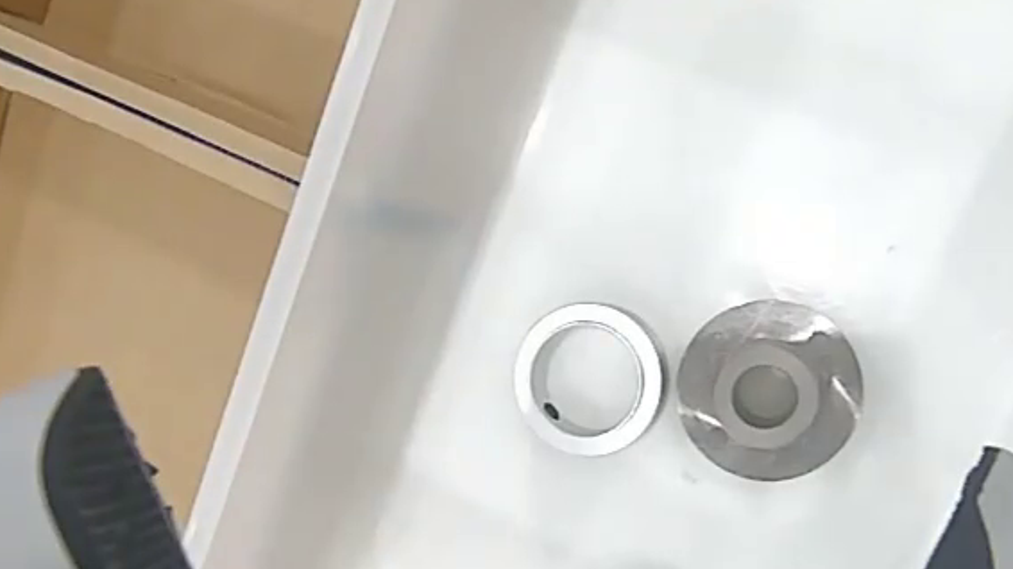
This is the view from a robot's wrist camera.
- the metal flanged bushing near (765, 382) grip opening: 2 in
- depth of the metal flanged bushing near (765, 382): 10 in
